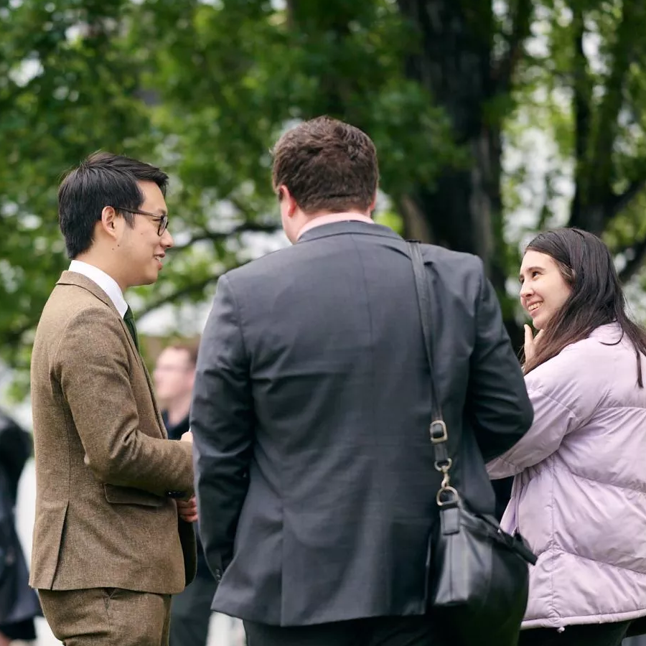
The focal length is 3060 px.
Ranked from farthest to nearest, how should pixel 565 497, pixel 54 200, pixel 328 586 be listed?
pixel 54 200 → pixel 565 497 → pixel 328 586

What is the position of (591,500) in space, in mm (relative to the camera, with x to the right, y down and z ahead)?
(716, 474, 8173)

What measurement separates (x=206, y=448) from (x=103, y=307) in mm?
1536

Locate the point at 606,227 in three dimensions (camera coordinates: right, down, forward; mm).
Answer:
(2046, -687, 22151)

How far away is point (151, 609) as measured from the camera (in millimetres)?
8599

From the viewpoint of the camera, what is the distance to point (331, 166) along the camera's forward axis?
7397 millimetres

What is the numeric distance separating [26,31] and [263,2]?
9.86 ft

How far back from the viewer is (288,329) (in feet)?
23.1

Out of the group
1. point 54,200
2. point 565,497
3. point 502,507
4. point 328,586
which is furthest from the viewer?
point 54,200

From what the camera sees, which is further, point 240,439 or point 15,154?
point 15,154

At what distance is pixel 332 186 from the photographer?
292 inches

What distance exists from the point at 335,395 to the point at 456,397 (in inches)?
12.8

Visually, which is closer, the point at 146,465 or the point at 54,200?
the point at 146,465

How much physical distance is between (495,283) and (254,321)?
14896 millimetres

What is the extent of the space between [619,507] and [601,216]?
13.9 meters

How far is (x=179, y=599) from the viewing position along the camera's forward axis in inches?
608

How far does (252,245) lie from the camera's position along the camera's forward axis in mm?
28155

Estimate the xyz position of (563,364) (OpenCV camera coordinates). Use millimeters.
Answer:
(643, 111, 8210)

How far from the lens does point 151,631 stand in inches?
338

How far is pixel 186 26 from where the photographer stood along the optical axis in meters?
23.3

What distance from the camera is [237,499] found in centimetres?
723

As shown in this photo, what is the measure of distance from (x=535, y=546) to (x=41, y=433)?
1467mm
